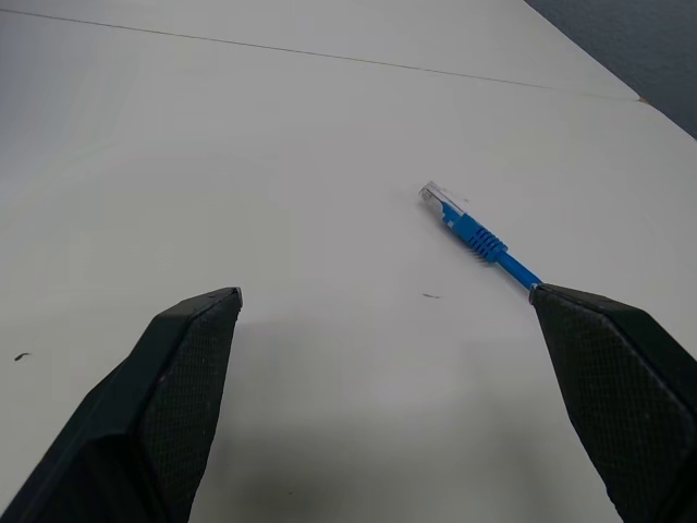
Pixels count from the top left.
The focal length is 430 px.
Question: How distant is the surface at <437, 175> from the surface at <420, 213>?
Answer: 31 millimetres

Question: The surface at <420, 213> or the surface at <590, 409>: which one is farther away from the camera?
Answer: the surface at <420, 213>

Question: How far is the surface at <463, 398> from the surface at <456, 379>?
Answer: 6 millimetres

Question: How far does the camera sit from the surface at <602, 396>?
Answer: 74 millimetres

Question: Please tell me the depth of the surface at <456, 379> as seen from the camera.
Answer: 127 millimetres

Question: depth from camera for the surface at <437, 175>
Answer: 202 millimetres

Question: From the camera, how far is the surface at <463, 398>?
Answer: 122 millimetres

